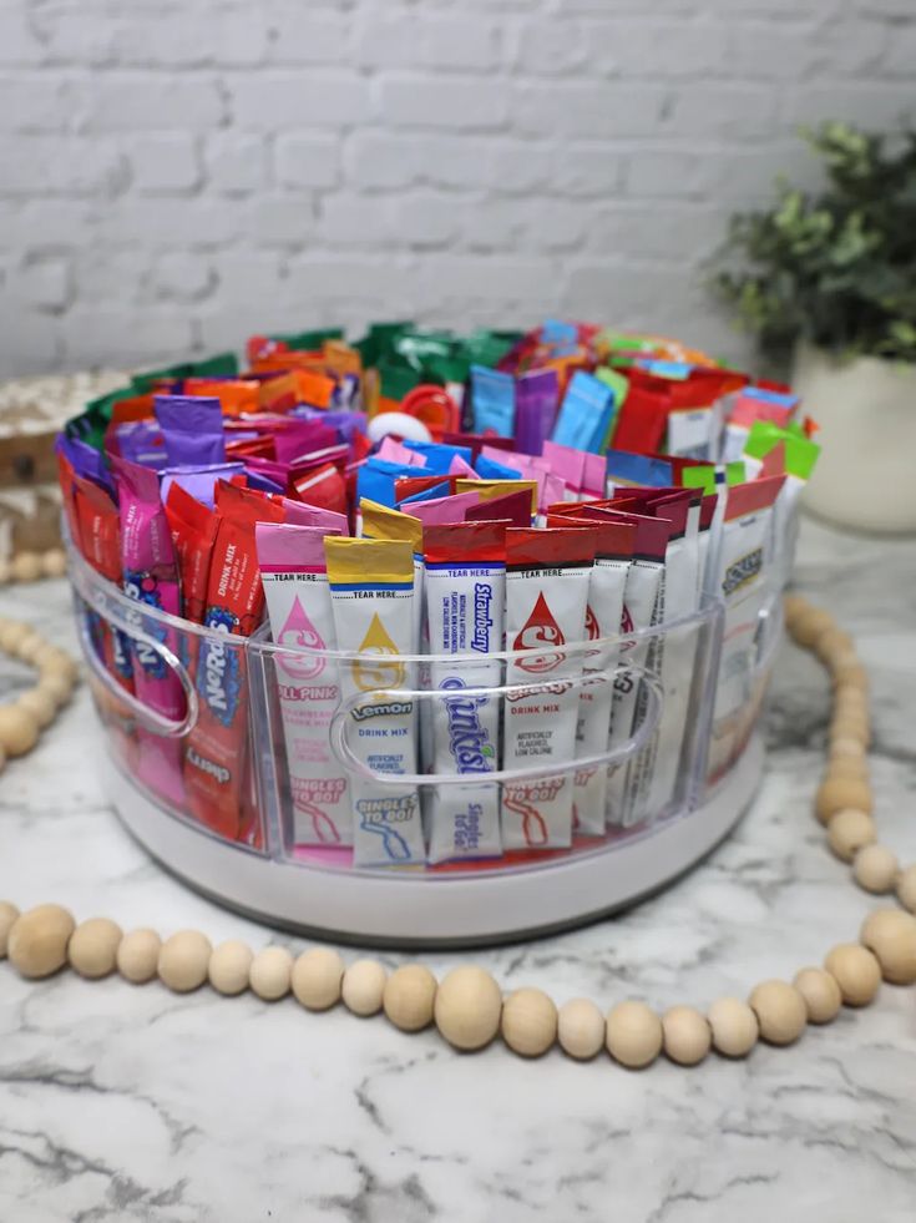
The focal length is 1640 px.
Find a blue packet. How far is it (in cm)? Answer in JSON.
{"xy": [585, 414], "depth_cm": 69.3}
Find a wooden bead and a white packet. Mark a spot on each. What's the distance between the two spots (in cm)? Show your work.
Wooden bead: pixel (467, 1007), depth ≈ 56.3 cm
White packet: pixel (459, 713), depth ≈ 56.4 cm
Gap in the image plane ≈ 10.1 cm
Depth gap = 56.4 - 56.3 = 0.1 cm
Distance = sqrt(gap in the image plane^2 + depth gap^2) = sqrt(10.1^2 + 0.1^2) = 10.1 cm
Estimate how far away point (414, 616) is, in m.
0.56
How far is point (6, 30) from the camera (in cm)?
89.5
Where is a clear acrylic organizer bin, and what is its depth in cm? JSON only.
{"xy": [414, 849], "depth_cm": 58.7}
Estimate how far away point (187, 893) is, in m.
0.64
